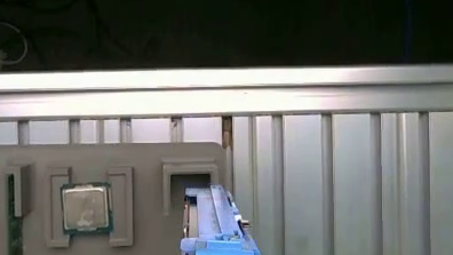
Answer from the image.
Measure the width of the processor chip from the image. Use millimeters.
34 millimeters.
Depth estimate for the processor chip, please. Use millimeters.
334 millimeters.
